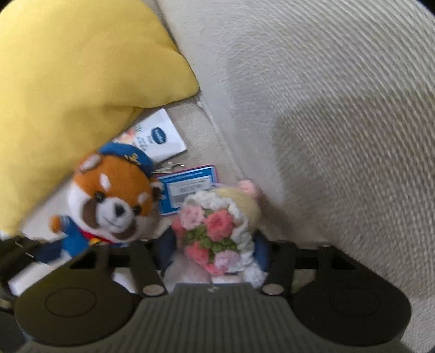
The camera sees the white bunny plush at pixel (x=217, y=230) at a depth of 4.4 in.
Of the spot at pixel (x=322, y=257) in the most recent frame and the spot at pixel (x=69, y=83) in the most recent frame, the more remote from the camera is the spot at pixel (x=69, y=83) in the most recent frame.
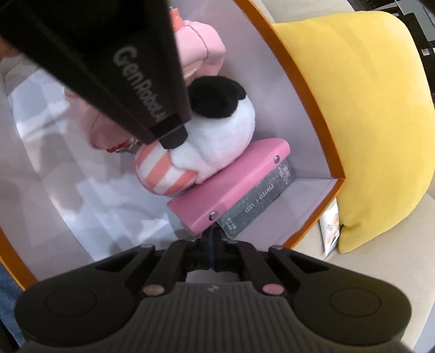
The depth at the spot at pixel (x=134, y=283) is 2.5 in.
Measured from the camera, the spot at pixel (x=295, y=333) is 1.5 in away.
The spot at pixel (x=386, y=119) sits 8.3 in from the camera.
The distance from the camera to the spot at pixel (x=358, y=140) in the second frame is 9.3 in.
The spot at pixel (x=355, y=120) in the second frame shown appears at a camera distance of 9.0 in.
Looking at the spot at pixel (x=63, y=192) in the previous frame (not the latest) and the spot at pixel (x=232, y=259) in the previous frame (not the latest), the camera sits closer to the spot at pixel (x=232, y=259) in the previous frame (not the latest).
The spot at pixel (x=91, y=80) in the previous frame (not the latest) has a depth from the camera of 5.5 in.
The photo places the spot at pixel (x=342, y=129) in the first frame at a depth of 2.5 in.
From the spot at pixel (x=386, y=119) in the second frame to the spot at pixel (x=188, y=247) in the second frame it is 12.4 in.
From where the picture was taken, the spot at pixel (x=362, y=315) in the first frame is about 1.5 in away.
